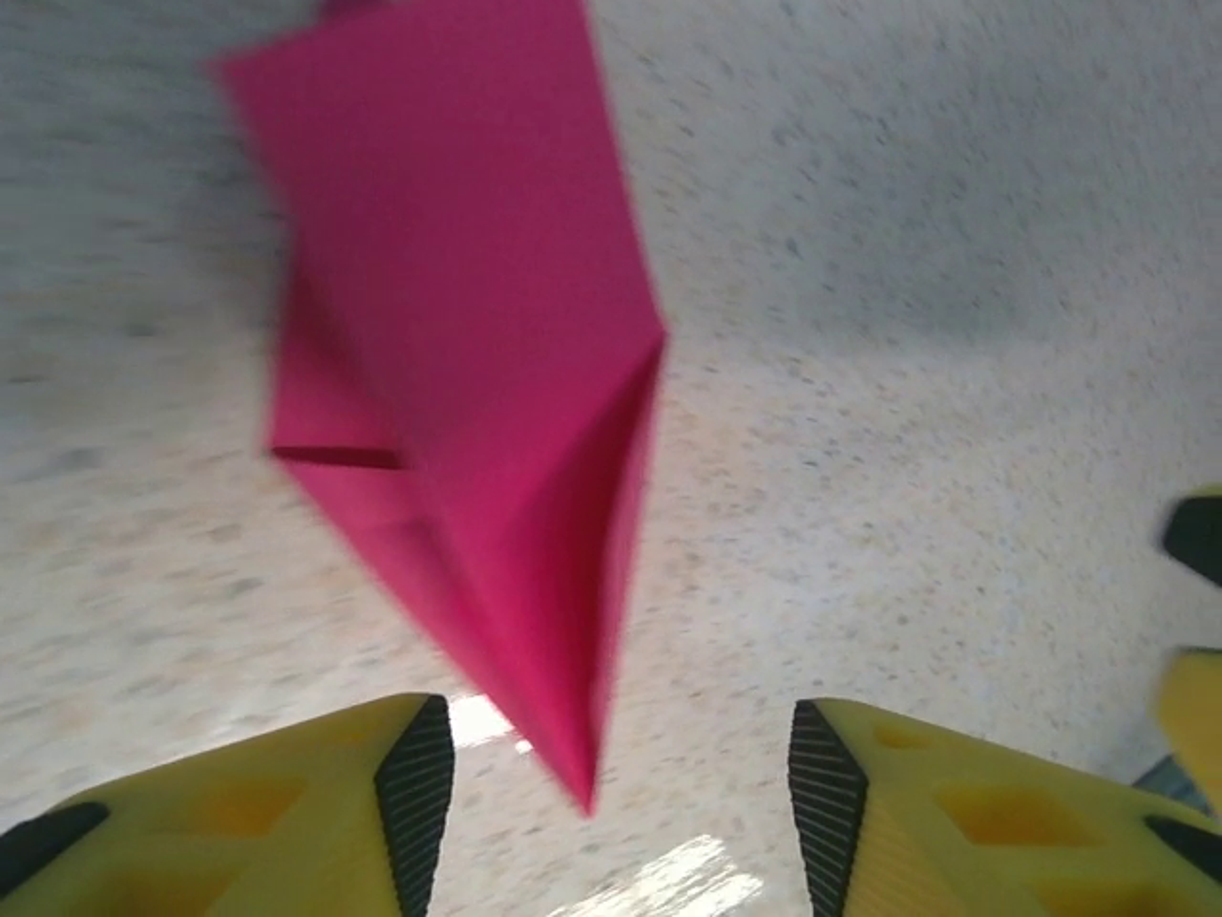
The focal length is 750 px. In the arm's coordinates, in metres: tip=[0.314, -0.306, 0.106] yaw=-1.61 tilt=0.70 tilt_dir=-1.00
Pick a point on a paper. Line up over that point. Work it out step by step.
Paper: at (472, 342)
Where the gripper would land: (396, 579)
Offset right in the image ≈ 0.013 m
Offset up in the image ≈ 0.052 m
Image right, in the arm's axes = (cos(yaw), sin(yaw)) = (cos(-1.61), sin(-1.61)) = (-0.039, -0.999)
Image up, in the arm's axes = (-sin(yaw), cos(yaw)) = (0.999, -0.039)
Move = offset right × image right + offset up × image up = 0.013 × (-0.039, -0.999) + 0.052 × (0.999, -0.039) = (0.051, -0.015) m
Target = tip + move = (0.314, -0.306) + (0.051, -0.015) = (0.365, -0.321) m
Distance to move = √(0.051² + (-0.015)²) = 0.053 m
Lined up before moving (within 0.02 m)? 0.053 ≥ 0.02, so no
